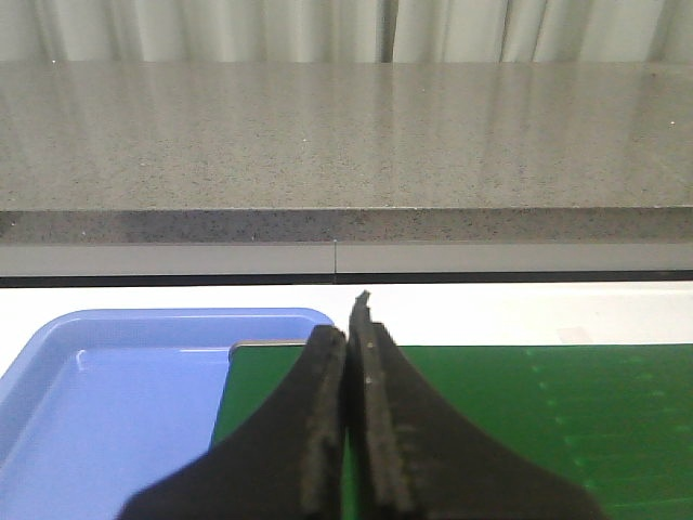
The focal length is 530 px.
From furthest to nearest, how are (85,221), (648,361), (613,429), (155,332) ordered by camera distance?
(85,221), (155,332), (648,361), (613,429)

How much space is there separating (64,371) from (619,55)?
115.9 cm

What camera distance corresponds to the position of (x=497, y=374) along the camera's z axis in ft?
1.216

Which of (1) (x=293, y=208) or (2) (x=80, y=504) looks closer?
(2) (x=80, y=504)

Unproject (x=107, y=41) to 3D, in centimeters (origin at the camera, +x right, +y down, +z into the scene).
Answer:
(-48.8, -39.5, 108.9)

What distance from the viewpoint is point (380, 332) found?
10.4cm

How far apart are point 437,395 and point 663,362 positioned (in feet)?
1.239

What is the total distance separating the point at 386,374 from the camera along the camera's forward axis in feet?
0.281

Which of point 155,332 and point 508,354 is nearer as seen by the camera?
point 508,354

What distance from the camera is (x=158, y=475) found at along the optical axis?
378 millimetres

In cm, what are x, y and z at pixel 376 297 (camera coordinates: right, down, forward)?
(3.1, 6.6, 56.7)

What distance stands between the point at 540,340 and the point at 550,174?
0.664 feet

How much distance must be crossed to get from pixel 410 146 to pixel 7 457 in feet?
1.720

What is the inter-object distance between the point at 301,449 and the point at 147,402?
416mm

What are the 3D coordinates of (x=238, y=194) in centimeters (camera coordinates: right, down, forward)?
(-11.4, -4.4, 55.7)

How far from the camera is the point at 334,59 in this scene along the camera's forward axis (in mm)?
1122

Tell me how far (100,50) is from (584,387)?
3.620 feet

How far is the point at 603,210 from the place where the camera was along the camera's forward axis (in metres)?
0.539

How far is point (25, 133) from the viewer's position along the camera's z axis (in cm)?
71.3

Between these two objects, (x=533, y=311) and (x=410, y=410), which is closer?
(x=410, y=410)

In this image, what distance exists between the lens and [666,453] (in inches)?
12.51

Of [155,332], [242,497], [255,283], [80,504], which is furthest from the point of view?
[255,283]

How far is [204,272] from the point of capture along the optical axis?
1.891ft
